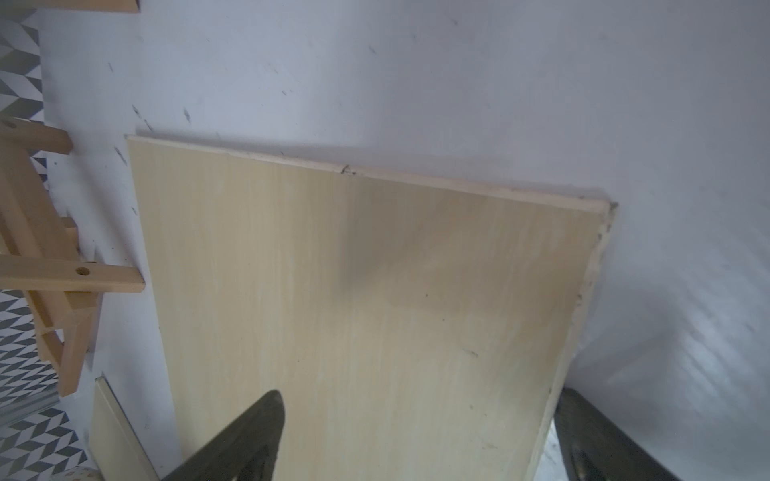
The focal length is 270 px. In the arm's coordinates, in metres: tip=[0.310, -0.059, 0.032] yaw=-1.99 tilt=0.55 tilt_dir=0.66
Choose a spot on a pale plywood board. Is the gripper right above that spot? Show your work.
Pale plywood board: pixel (354, 292)
Where the gripper would land: (425, 372)
Gap right in the image ≈ -0.034 m
Gap up in the image ≈ 0.027 m
Image right, in the arm's axes = (cos(yaw), sin(yaw)) = (cos(-1.99), sin(-1.99)) = (-0.407, -0.913)
Image up, in the arm's axes = (-sin(yaw), cos(yaw)) = (0.913, -0.407)
Move = gap right × image right + gap up × image up = -0.034 × (-0.407, -0.913) + 0.027 × (0.913, -0.407) = (0.038, 0.020) m
Goal = tip + move = (0.310, -0.059) + (0.038, 0.020) = (0.348, -0.039) m
Length of the move = √(0.038² + 0.020²) = 0.043 m
Lined up (within 0.02 m)? 0.043 ≥ 0.02, so no
